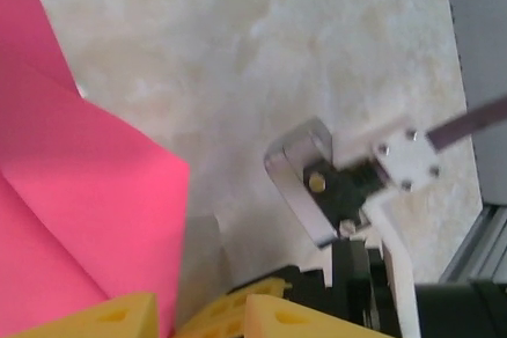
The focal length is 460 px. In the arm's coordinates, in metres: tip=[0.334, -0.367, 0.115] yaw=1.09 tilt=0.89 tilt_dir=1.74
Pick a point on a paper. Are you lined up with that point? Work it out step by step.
Paper: pixel (1, 207)
Where the gripper would land if lowered straight down: (10, 249)
Offset right in the picture ≈ -0.003 m
Offset up in the picture ≈ 0.015 m
Picture right, in the arm's axes = (cos(yaw), sin(yaw)) = (cos(1.09), sin(1.09)) = (0.462, 0.887)
Picture up, in the arm's axes = (-sin(yaw), cos(yaw)) = (-0.887, 0.462)
Move = offset right * picture right + offset up * picture up = -0.003 * (0.462, 0.887) + 0.015 * (-0.887, 0.462) = (-0.015, 0.004) m
Target = tip + move = (0.334, -0.367) + (-0.015, 0.004) = (0.319, -0.363) m
Distance to move = sqrt((-0.015)^2 + 0.004^2) = 0.016 m
Lined up (within 0.02 m)? 0.016 < 0.02, so yes
